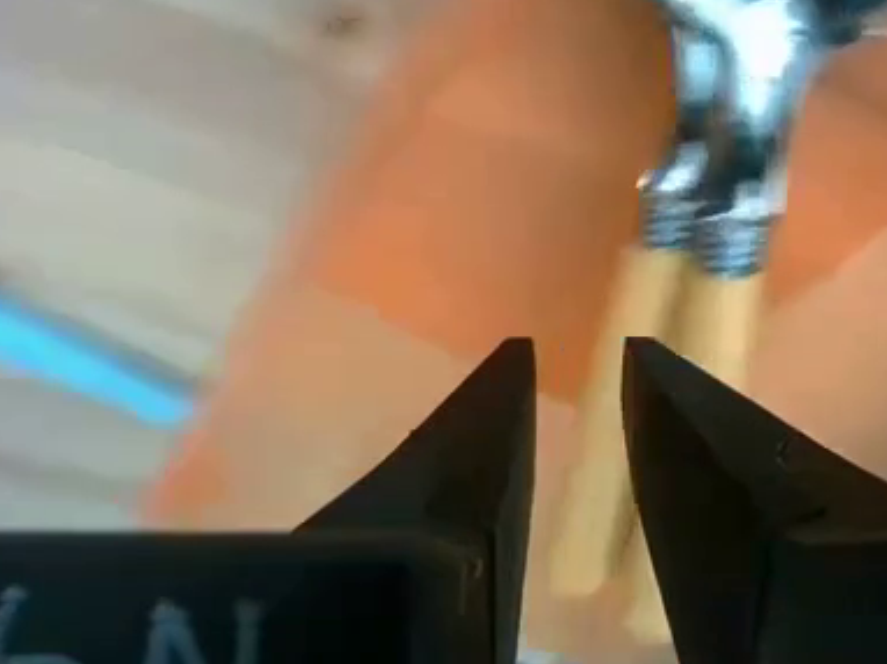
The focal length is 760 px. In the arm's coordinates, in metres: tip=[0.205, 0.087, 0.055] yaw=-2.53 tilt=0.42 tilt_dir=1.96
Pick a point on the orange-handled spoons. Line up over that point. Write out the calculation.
Orange-handled spoons: pixel (700, 337)
Spot straight below the gripper: (603, 132)
Gap right in the image ≈ 0.019 m
Gap up in the image ≈ -0.013 m
Image right, in the arm's axes = (cos(yaw), sin(yaw)) = (cos(-2.53), sin(-2.53)) = (-0.819, -0.574)
Image up, in the arm's axes = (-sin(yaw), cos(yaw)) = (0.574, -0.819)
Move = gap right * image right + gap up * image up = 0.019 * (-0.819, -0.574) + (-0.013) * (0.574, -0.819) = (-0.023, 0.000) m
Target = tip + move = (0.205, 0.087) + (-0.023, 0.000) = (0.182, 0.087) m
Distance to move = sqrt((-0.023)^2 + 0.000^2) = 0.023 m
Lined up before the move (within 0.02 m)? 0.023 >= 0.02, so no
